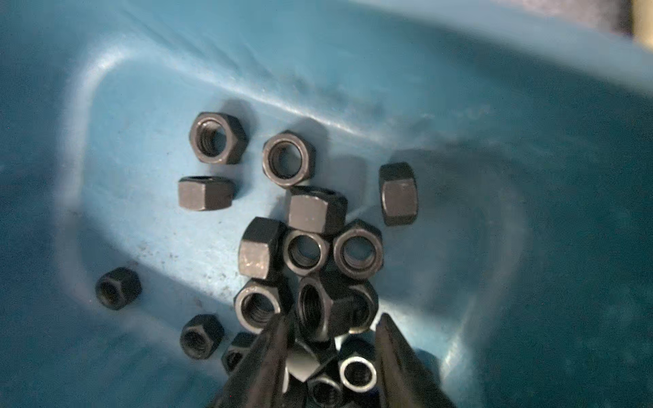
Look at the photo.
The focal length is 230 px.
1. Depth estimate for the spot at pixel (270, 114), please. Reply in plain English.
The depth of the spot at pixel (270, 114) is 0.102 meters.
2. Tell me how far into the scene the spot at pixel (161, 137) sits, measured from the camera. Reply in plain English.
The spot at pixel (161, 137) has a depth from the camera of 0.111 meters.
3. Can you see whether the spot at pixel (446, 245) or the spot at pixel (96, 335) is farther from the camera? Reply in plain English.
Of the spot at pixel (446, 245) and the spot at pixel (96, 335), the one farther from the camera is the spot at pixel (96, 335).
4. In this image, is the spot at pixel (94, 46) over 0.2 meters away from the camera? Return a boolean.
false
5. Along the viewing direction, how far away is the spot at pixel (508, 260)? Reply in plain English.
Measured from the camera, the spot at pixel (508, 260) is 0.094 meters away.
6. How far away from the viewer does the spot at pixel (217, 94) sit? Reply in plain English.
The distance from the camera to the spot at pixel (217, 94) comes out to 0.104 meters.
